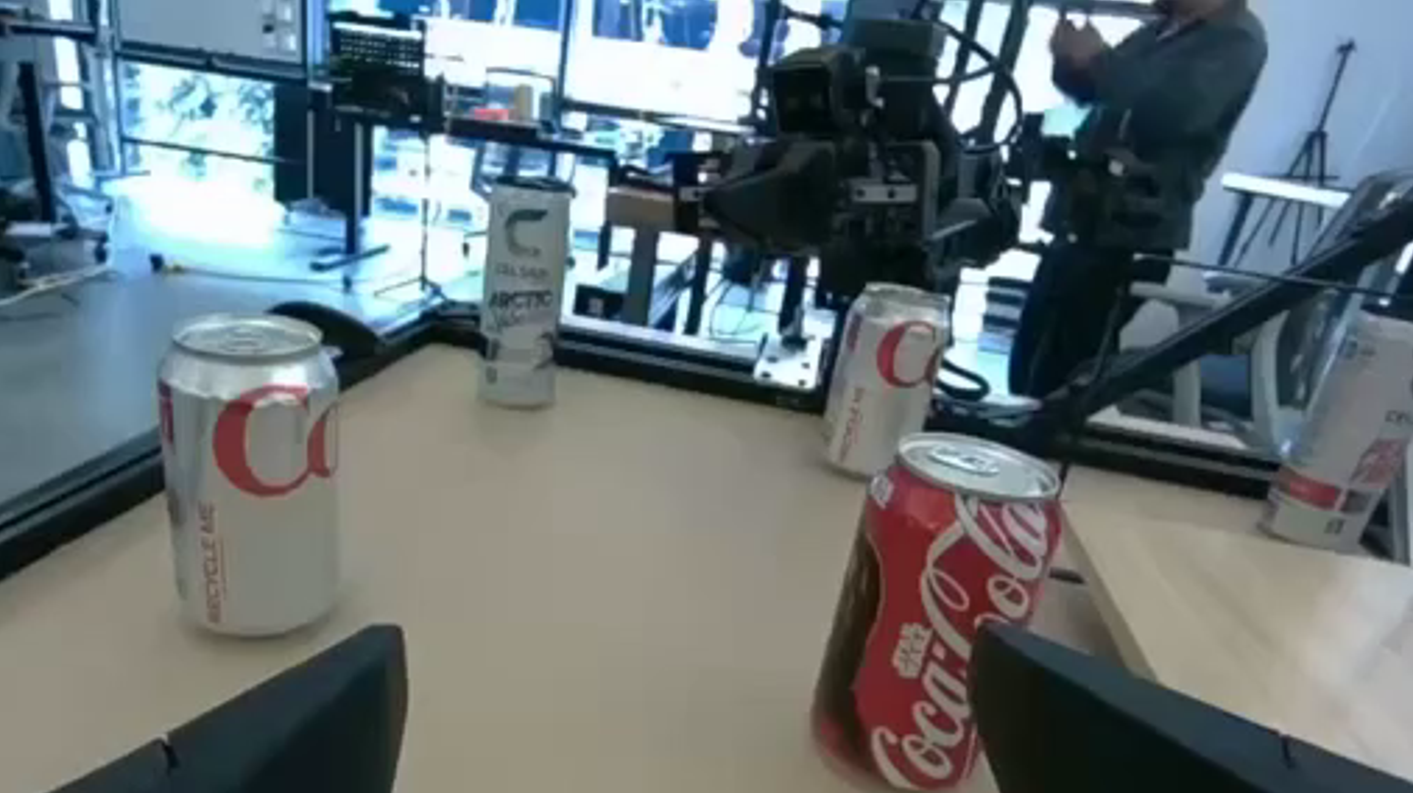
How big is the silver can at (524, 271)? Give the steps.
Real size ≈ 15.7 cm
Edge pixels: (514, 406), (532, 181)
Apparent size = √((532 - 514)² + (406 - 181)²) = 226 px
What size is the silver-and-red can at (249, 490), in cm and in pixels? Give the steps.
Real size ≈ 12.6 cm
Edge pixels: (247, 316), (252, 634)
Apparent size = √((252 - 247)² + (634 - 316)²) = 318 px
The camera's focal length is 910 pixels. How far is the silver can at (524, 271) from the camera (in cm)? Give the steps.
Depth = focal length × real size / apparent size = 910 × 15.7 / 226 = 63.2 cm
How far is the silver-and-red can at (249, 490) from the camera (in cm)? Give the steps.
Depth = focal length × real size / apparent size = 910 × 12.6 / 318 = 36.1 cm
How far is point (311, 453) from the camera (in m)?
0.350
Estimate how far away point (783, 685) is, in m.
0.376
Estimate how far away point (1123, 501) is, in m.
0.669
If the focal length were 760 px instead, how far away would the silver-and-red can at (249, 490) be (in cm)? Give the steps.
Depth = focal length × real size / apparent size = 760 × 12.6 / 318 = 30.1 cm
